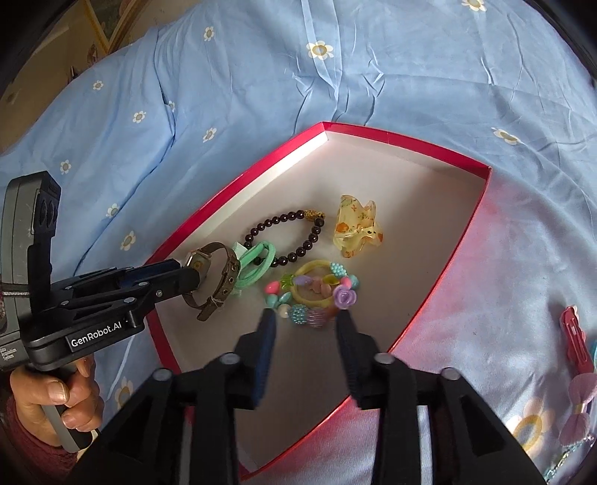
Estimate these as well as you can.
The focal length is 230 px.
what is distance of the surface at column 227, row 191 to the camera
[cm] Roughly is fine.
~22 cm.

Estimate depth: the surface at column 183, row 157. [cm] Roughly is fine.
~47 cm.

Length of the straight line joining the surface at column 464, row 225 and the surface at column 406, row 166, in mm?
~88 mm.

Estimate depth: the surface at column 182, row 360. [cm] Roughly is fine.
~15 cm.

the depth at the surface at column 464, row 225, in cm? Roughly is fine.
~14 cm.

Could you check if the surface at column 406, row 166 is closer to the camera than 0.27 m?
Yes.

